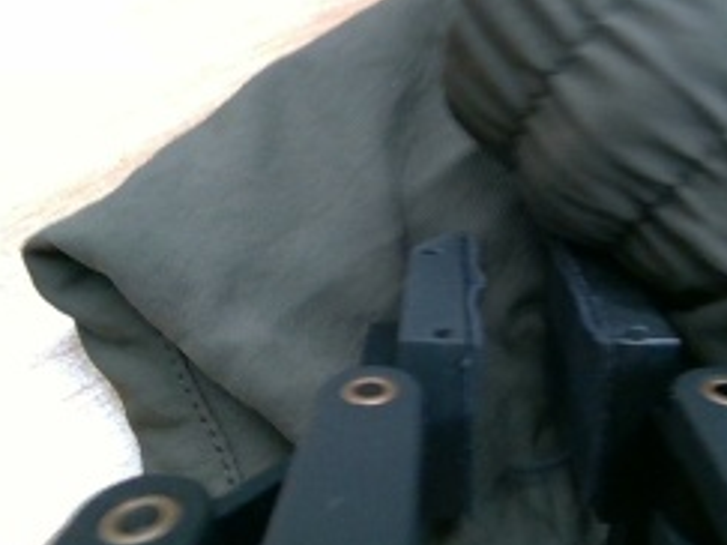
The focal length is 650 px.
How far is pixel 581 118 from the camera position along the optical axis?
7.2cm

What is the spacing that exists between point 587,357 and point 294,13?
0.110 m

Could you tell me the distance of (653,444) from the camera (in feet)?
0.237

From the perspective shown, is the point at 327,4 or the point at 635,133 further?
the point at 327,4

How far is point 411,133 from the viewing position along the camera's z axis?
0.118 m

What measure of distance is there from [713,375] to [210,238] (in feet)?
0.228

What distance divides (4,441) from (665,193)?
9.9 centimetres

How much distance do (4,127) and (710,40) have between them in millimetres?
116

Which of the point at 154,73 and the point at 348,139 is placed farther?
the point at 154,73

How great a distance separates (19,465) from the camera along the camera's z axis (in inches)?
4.03

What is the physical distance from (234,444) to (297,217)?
3.4 centimetres

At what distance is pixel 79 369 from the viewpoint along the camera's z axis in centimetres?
9.9

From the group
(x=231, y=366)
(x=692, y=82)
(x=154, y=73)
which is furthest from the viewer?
(x=154, y=73)

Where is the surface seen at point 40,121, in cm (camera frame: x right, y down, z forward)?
(-5.8, -2.8, 12.6)

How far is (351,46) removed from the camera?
124mm

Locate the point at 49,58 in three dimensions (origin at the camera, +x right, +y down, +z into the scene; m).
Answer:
(-0.059, -0.041, 0.131)

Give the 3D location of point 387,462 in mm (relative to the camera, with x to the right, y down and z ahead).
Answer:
(2, 17, 60)

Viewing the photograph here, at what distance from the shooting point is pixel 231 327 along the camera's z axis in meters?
0.094

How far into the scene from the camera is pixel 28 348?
0.109 m

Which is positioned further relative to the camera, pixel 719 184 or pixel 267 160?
pixel 267 160

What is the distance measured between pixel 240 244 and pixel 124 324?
0.75 inches

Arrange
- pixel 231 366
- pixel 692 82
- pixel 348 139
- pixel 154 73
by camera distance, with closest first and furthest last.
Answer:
pixel 692 82, pixel 231 366, pixel 348 139, pixel 154 73

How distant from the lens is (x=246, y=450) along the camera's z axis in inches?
3.59
